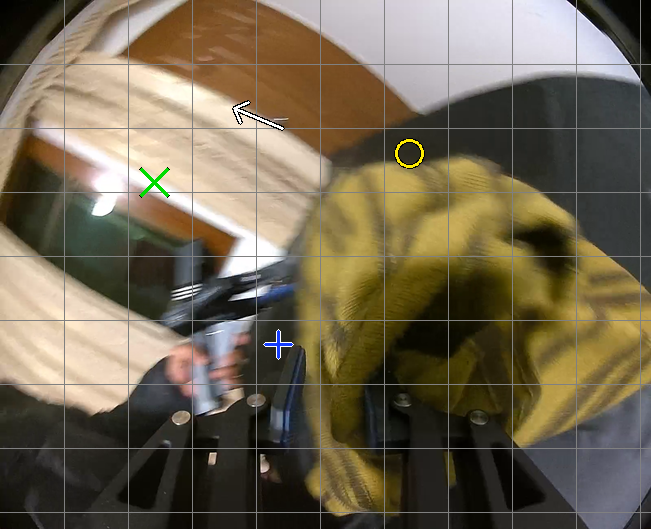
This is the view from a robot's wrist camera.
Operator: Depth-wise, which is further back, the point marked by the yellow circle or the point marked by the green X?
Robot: The point marked by the green X
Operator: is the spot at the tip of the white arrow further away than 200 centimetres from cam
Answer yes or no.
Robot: No
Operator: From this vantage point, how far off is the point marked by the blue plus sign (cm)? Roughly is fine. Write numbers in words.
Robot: Forty-three centimetres
